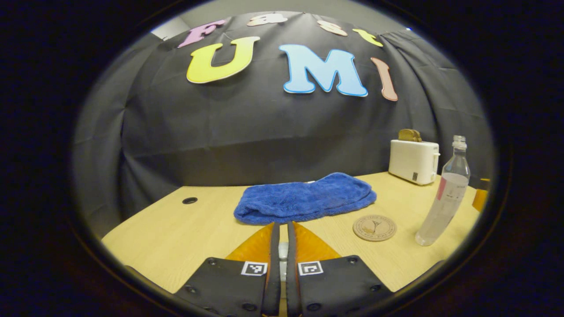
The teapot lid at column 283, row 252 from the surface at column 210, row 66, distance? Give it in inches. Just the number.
27.4

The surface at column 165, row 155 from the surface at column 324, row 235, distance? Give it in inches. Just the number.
26.6

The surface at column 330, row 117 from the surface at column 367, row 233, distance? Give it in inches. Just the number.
18.5

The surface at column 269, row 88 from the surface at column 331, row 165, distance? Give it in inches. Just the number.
16.7

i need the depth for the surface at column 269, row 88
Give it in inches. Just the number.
18.4

